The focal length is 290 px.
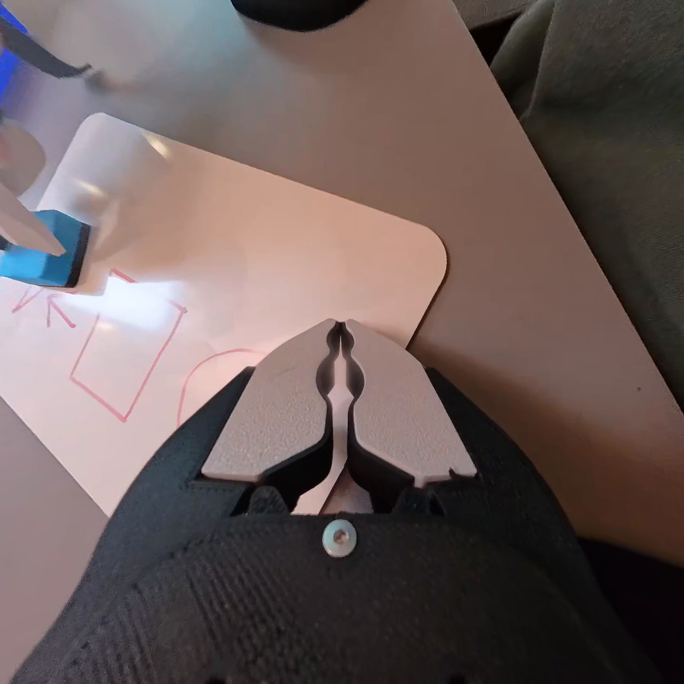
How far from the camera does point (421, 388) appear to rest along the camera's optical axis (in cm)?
8.8

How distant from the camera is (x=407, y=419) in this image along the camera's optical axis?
0.08 metres

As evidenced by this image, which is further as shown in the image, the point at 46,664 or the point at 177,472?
the point at 177,472

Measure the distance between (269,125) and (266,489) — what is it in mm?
213

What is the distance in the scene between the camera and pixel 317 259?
0.16 m

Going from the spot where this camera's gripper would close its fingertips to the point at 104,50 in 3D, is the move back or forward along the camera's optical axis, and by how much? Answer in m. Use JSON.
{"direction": "forward", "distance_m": 0.105}

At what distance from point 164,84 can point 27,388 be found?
0.825ft

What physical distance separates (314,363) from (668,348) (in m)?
0.14

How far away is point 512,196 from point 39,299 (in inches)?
13.04

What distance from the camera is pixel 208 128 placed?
200 mm

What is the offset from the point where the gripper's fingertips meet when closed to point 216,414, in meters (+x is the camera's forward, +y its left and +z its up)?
(-0.066, 0.034, -0.029)

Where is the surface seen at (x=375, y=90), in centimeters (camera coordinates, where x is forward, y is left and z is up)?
(16.6, -2.0, 14.6)

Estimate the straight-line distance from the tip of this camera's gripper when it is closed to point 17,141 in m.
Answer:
0.22

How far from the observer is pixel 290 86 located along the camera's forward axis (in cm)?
18.5

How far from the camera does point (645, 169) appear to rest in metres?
0.11

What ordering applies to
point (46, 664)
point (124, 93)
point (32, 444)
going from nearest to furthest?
point (46, 664)
point (32, 444)
point (124, 93)

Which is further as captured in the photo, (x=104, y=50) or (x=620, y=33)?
(x=104, y=50)

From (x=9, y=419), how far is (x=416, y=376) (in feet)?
0.99

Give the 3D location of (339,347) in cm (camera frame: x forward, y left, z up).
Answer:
(13.7, 0.1, -0.3)

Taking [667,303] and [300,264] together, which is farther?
[300,264]

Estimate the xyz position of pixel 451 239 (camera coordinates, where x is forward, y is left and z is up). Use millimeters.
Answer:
(142, -54, 51)

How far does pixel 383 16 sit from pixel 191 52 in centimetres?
14.7

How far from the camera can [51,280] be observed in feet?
0.65

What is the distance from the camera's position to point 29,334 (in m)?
0.22

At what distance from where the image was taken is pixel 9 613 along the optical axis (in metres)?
0.19

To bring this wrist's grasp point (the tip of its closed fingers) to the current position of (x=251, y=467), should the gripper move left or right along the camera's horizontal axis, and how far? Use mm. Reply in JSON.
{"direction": "left", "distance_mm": 20}

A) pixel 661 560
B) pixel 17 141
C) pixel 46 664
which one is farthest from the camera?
pixel 17 141
